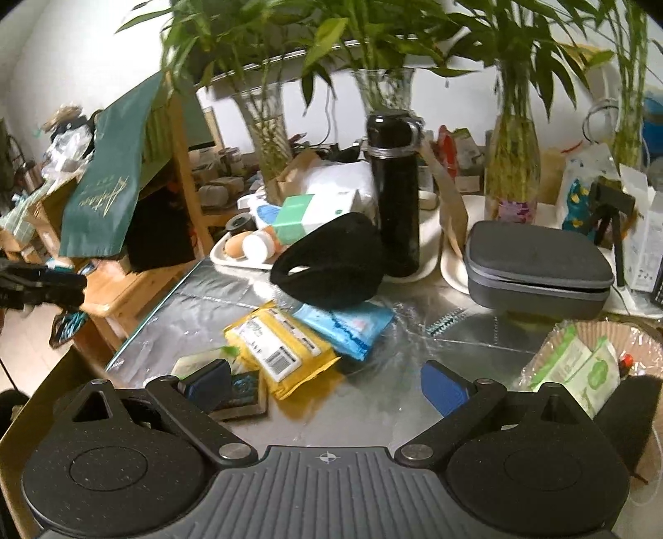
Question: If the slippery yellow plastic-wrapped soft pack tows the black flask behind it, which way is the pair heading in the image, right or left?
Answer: left

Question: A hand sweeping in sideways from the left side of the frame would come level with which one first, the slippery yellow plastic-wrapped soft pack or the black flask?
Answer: the slippery yellow plastic-wrapped soft pack

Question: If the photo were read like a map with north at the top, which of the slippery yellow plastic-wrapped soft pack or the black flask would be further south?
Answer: the slippery yellow plastic-wrapped soft pack

